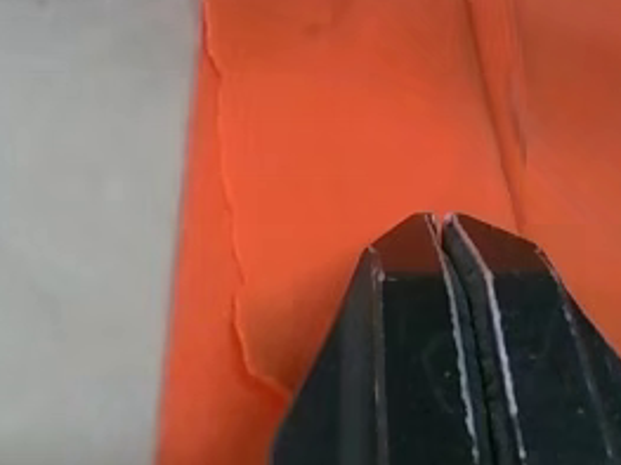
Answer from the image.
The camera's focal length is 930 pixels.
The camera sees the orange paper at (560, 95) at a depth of 114 mm.
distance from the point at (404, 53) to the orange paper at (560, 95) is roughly 20 mm
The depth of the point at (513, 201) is 105 mm.
